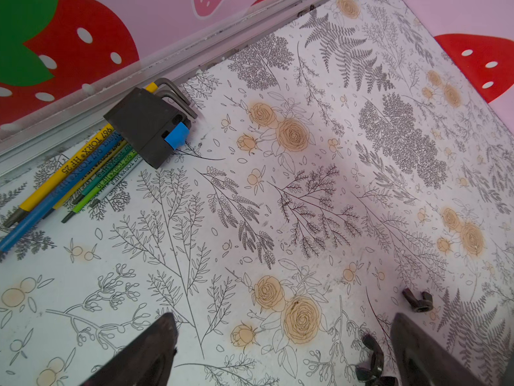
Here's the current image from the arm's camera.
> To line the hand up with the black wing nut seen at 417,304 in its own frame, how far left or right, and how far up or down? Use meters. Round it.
right: 0.15 m, down: 0.11 m
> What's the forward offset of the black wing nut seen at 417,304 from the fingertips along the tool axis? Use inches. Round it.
4 in
